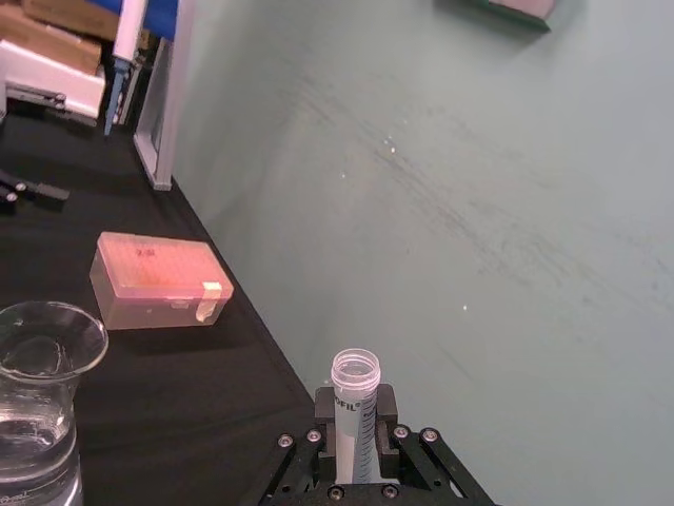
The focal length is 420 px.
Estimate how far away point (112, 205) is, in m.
0.534
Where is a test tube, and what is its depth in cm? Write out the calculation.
Position in the image: (354, 403)
Edge pixels: (335, 416), (375, 416)
Span in the image = 375 - 335 = 40 px
Actual span ≈ 1.4 cm
Depth = focal length × actual span / span in the image = 420 × 1.4 / 40 = 14.7 cm
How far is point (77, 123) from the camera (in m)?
0.662
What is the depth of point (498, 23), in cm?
67.9
